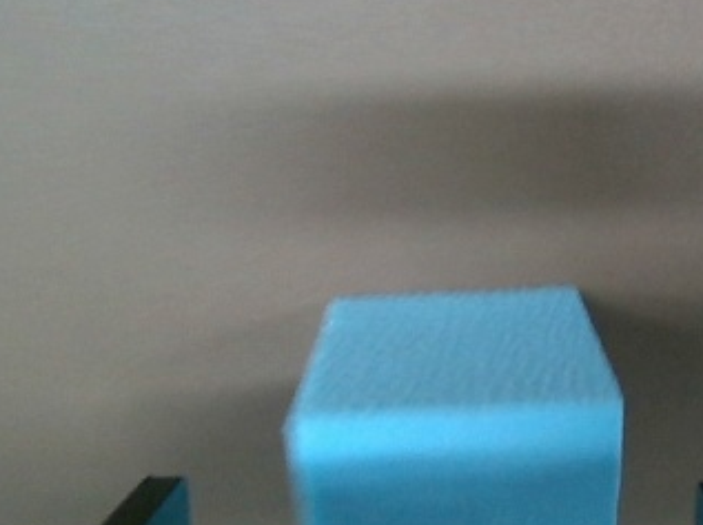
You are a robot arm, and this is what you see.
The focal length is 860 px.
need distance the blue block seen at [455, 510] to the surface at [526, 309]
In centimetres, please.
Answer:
5.7 centimetres
